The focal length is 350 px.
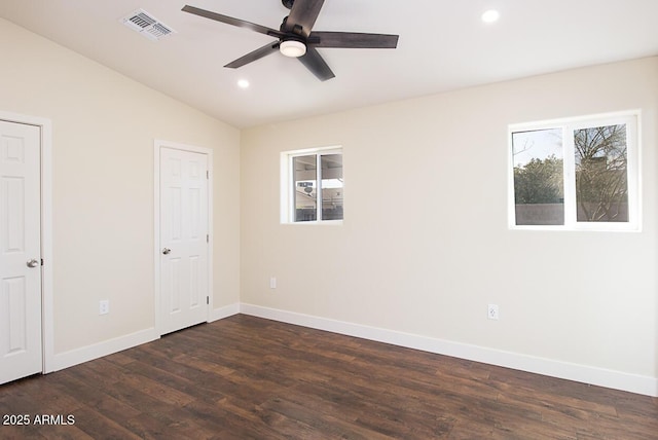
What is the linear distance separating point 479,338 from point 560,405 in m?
0.81

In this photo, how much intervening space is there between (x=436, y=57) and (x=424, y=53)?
108 millimetres

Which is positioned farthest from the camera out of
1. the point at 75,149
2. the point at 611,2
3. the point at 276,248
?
the point at 276,248

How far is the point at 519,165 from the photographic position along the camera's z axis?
3143mm

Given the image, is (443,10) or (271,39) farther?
(271,39)

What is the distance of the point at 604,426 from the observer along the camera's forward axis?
2.21 metres

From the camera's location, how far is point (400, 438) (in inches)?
82.0

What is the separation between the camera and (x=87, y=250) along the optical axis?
3254mm

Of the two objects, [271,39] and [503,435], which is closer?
[503,435]

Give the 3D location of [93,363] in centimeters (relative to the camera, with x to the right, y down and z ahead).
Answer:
(-214, 130, 317)

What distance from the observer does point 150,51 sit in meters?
3.08

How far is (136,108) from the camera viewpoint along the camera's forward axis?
11.9 feet

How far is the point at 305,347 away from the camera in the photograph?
353cm

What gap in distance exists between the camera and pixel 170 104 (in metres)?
3.95

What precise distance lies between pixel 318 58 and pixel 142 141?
2354 mm

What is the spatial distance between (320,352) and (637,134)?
3.22 metres

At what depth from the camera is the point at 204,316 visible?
14.2 feet

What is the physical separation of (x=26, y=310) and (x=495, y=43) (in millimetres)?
4241

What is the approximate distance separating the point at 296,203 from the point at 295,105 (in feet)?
4.16

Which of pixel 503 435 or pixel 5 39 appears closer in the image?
pixel 503 435

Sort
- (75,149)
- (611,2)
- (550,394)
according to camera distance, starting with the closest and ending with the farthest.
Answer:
(611,2) < (550,394) < (75,149)

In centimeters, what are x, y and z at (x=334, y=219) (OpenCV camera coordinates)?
(7, -1, 416)

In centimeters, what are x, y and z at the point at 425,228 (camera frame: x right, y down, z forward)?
(95, 9, 344)
